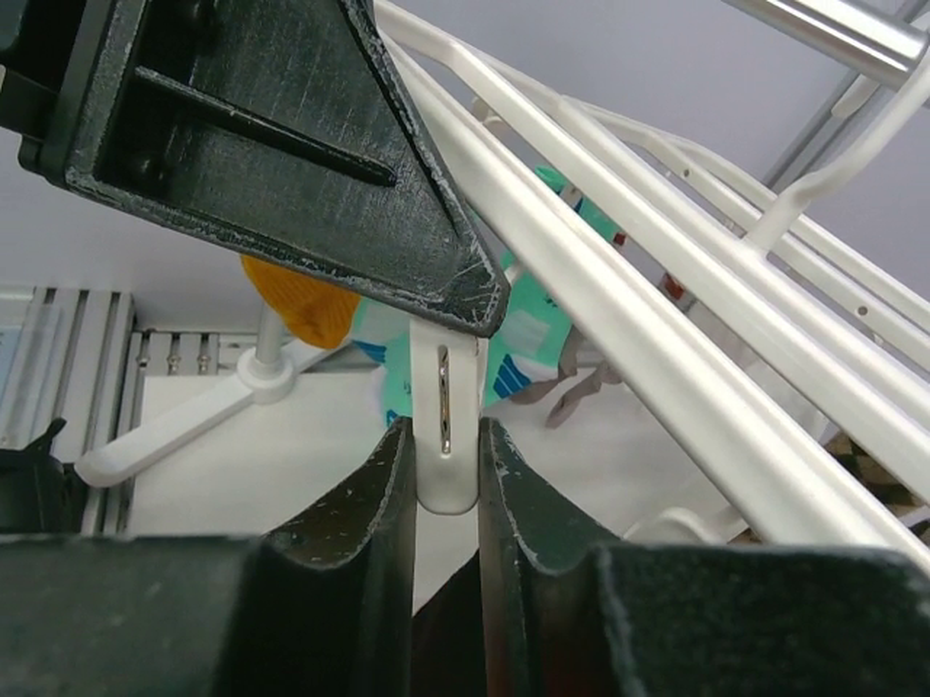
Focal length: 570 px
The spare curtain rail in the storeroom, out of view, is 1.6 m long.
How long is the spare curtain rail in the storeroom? 1.6 m
Do you know how wide the object at (446, 487) is in cm? A gripper closing on the object at (446, 487) needs an opening of about 1.5cm.
how long is the object at (446, 487)
[cm] Lengthwise, the object at (446, 487) comes in at around 4.2cm.
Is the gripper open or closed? It is closed on a white slotted piece.
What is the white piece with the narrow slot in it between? It is between the two dark gripper fingers.
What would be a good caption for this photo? A dark gripper at work beside a white tubular rack, with colourful fabric in the background.
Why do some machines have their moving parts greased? Grease reduces friction and wear between the moving parts.
